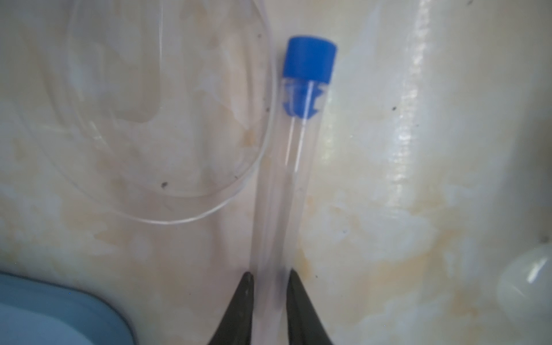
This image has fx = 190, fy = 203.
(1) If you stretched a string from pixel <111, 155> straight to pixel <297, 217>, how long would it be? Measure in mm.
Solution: About 88 millimeters.
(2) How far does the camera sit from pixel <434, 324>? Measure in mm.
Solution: About 93 millimeters.
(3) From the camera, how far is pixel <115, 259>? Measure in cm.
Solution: About 10.7 centimeters.
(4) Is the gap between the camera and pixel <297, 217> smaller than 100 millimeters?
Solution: Yes.
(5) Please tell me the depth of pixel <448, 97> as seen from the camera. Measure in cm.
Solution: About 6.5 centimeters.
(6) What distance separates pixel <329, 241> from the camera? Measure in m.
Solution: About 0.087 meters.
